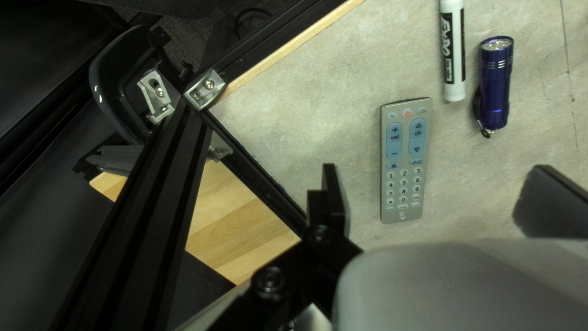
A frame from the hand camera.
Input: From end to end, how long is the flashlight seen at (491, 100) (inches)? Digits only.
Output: 3.8
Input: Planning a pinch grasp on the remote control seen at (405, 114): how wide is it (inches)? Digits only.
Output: 1.9
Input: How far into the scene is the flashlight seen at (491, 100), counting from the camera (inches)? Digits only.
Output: 12.1
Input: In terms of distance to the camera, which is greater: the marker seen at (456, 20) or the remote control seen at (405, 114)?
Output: remote control
